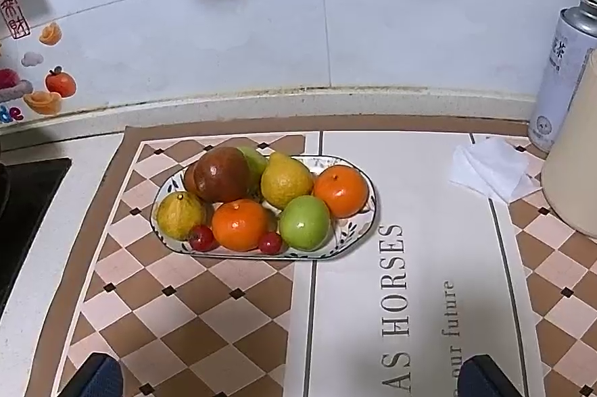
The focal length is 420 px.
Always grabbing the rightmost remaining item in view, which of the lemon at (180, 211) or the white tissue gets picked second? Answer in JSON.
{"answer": "the lemon"}
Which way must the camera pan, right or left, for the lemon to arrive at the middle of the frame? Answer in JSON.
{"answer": "left"}
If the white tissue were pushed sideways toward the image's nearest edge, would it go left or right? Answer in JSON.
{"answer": "right"}
